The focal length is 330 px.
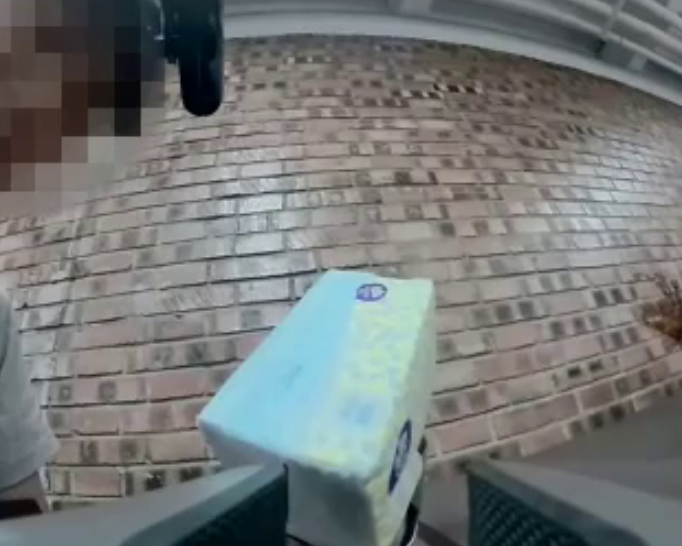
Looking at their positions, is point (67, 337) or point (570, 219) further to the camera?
point (570, 219)

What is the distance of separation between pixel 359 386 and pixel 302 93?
3.565ft

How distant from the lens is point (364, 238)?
734 millimetres

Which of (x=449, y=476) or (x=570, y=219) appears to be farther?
(x=570, y=219)

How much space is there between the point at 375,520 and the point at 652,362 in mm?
961

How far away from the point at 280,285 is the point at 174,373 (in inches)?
10.32

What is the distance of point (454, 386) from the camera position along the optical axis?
0.58 metres

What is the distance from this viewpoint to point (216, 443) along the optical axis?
0.11m

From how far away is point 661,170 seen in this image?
41.96 inches

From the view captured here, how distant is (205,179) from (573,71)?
73.66 inches

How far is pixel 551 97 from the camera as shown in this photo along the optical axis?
1.19m

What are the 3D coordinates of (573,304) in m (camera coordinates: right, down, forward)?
(0.561, 0.069, 0.693)

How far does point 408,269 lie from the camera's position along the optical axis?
0.70 meters

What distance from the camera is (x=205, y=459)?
19.54 inches

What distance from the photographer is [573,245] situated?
78.5 centimetres

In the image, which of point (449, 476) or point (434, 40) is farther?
point (434, 40)

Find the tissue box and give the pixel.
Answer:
(335,395)

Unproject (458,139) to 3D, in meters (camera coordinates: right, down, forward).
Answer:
(0.351, -0.410, 0.946)
